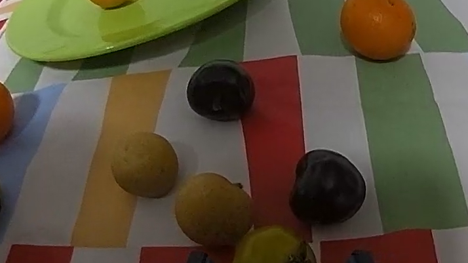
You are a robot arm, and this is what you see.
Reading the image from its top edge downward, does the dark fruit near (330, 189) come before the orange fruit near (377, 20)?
no
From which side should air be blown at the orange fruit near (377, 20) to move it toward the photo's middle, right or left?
right
